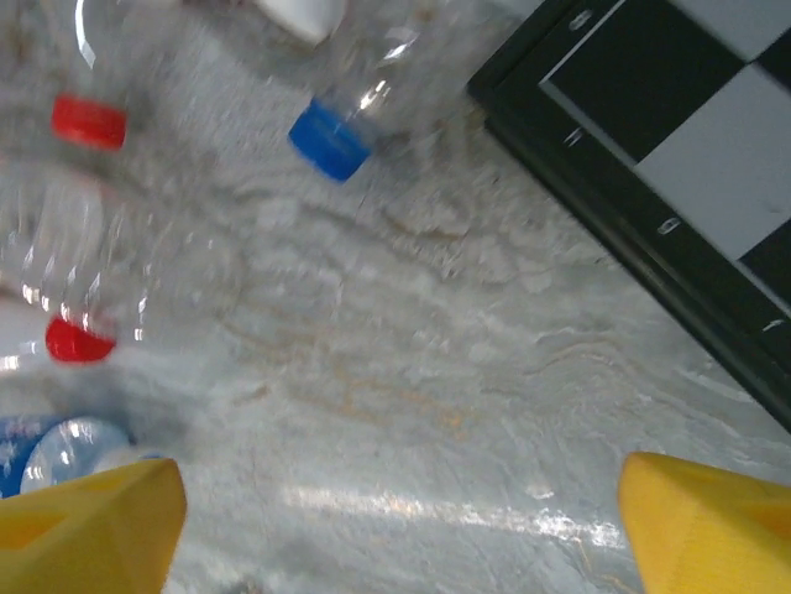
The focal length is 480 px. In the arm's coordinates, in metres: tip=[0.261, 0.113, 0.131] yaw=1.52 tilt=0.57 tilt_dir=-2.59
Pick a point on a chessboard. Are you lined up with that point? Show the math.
Chessboard: pixel (647, 108)
Where the gripper would land: (496, 386)
Error right in the image ~ 0.054 m
Error up in the image ~ 0.092 m
Image right, in the arm's axes = (cos(yaw), sin(yaw)) = (cos(1.52), sin(1.52)) = (0.051, 0.999)
Image up, in the arm's axes = (-sin(yaw), cos(yaw)) = (-0.999, 0.051)
Move = error right * image right + error up * image up = 0.054 * (0.051, 0.999) + 0.092 * (-0.999, 0.051) = (-0.089, 0.059) m
New position = tip + move = (0.261, 0.113) + (-0.089, 0.059) = (0.172, 0.172) m
Length of the move = sqrt((-0.089)**2 + 0.059**2) = 0.107 m
Lined up (within 0.02 m)? 0.107 >= 0.02, so no
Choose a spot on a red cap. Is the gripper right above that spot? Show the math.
Red cap: pixel (94, 124)
Where the gripper would land: (496, 386)
Error right in the image ~ -0.174 m
Error up in the image ~ 0.121 m
Image right, in the arm's axes = (cos(yaw), sin(yaw)) = (cos(1.52), sin(1.52)) = (0.051, 0.999)
Image up, in the arm's axes = (-sin(yaw), cos(yaw)) = (-0.999, 0.051)
Move = error right * image right + error up * image up = -0.174 * (0.051, 0.999) + 0.121 * (-0.999, 0.051) = (-0.130, -0.168) m
New position = tip + move = (0.261, 0.113) + (-0.130, -0.168) = (0.131, -0.055) m
Length of the move = sqrt((-0.130)**2 + (-0.168)**2) = 0.212 m
Lined up (within 0.02 m)? 0.212 >= 0.02, so no
